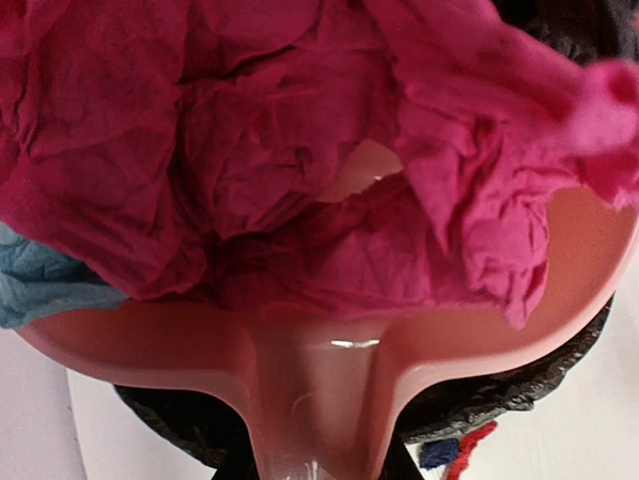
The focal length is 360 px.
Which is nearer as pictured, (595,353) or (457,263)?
(457,263)

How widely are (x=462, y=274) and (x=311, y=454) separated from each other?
4.6 cm

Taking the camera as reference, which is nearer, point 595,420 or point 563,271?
point 563,271

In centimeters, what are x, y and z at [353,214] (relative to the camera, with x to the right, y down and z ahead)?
(0.6, -0.4, 6.2)

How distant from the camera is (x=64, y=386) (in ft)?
1.360

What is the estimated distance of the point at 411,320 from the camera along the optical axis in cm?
6.8

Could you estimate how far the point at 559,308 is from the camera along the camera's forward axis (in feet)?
0.210

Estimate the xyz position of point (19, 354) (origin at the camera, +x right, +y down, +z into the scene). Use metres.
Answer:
(-0.409, 0.158, 0.363)

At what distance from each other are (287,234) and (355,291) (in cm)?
1.5

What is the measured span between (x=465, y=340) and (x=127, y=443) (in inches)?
19.34

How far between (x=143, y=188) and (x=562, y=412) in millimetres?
512

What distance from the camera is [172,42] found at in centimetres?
4.8

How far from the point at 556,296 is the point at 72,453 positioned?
0.593 metres

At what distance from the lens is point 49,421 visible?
370 mm

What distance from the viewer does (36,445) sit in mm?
328

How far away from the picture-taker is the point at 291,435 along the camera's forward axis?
0.065 metres

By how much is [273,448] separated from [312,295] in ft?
0.109

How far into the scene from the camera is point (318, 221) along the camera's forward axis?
62 mm

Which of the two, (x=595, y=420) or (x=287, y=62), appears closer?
(x=287, y=62)

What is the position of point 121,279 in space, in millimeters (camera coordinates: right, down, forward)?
(-34, 7, 56)

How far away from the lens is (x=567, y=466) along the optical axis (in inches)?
13.13
